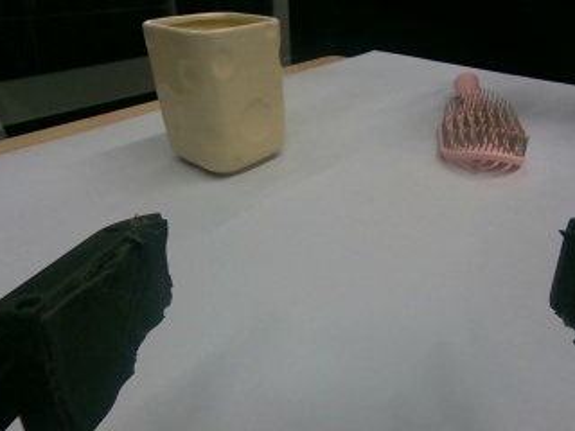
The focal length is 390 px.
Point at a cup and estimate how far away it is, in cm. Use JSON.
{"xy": [212, 49], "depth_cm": 25.9}
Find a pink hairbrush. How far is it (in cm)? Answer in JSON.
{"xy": [484, 137], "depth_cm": 33.5}
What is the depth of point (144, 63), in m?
1.688
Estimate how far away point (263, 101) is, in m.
0.306
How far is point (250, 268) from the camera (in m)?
0.228
